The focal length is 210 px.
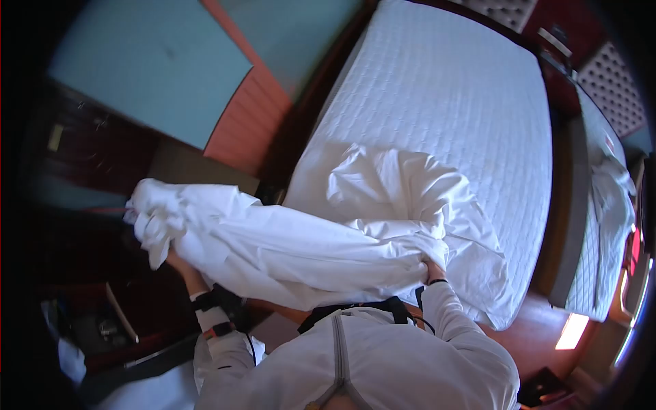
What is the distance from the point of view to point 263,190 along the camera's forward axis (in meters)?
1.380

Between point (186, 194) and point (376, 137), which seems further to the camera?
point (376, 137)

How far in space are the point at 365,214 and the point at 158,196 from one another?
0.682 metres

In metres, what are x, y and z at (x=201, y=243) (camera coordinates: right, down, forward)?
(-0.241, 0.067, 0.309)

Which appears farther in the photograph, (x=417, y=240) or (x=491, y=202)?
(x=491, y=202)

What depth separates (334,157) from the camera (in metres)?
0.892

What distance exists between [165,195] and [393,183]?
730mm

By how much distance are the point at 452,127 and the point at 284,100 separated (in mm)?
824

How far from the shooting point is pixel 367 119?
886mm

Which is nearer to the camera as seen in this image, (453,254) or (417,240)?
(417,240)

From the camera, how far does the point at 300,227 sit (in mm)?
532

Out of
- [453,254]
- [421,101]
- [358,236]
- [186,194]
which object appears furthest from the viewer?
[421,101]

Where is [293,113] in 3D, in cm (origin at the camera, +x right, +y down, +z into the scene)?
(-27.3, -55.6, 117.2)

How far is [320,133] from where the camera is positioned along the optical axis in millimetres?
913

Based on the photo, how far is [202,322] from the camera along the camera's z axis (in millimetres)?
323

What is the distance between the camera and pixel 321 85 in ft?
4.143

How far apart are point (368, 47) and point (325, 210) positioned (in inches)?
36.77

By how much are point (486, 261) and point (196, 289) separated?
3.276ft

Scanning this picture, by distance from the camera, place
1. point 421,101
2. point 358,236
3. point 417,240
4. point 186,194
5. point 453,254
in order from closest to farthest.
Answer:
point 186,194, point 358,236, point 417,240, point 453,254, point 421,101

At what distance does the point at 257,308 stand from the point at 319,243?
1.121m

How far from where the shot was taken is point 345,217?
2.652ft

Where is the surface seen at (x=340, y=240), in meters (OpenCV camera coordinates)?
(0.007, 0.096, 0.565)

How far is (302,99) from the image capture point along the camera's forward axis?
1.212 m
